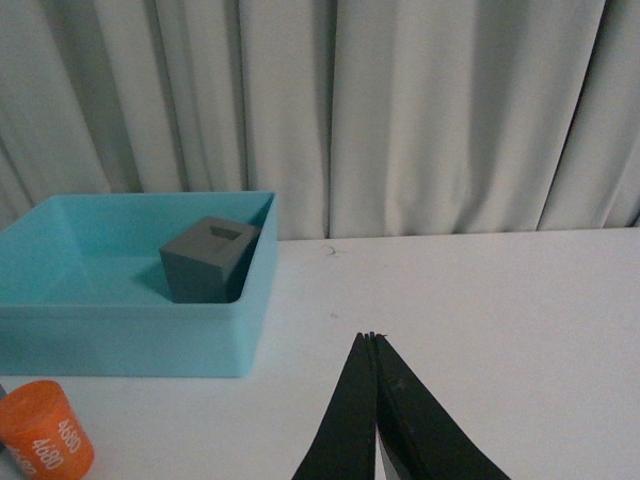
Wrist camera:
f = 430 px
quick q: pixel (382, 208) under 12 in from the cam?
No
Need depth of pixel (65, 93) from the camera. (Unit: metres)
0.529
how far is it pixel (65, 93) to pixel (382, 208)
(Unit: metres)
0.444
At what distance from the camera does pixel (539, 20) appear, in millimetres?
481
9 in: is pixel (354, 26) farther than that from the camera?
Yes
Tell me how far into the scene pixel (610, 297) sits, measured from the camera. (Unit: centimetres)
52.6
